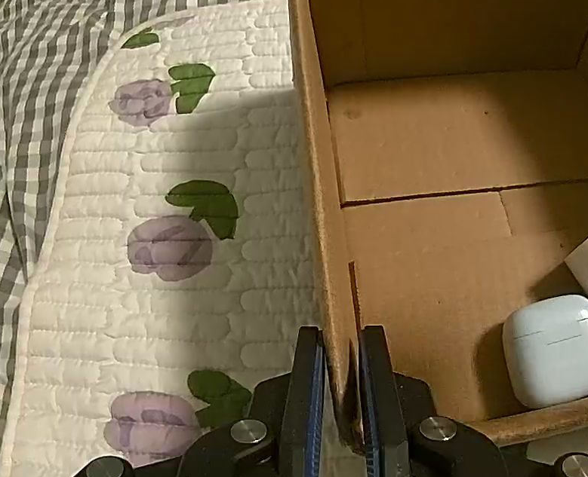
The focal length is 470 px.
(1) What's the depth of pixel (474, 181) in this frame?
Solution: 23.5 centimetres
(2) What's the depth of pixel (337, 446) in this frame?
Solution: 19.5 centimetres
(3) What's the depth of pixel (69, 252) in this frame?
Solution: 24.6 centimetres
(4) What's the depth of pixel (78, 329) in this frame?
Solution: 22.1 centimetres
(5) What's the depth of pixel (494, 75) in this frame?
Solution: 26.1 centimetres
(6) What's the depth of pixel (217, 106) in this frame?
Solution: 28.4 centimetres
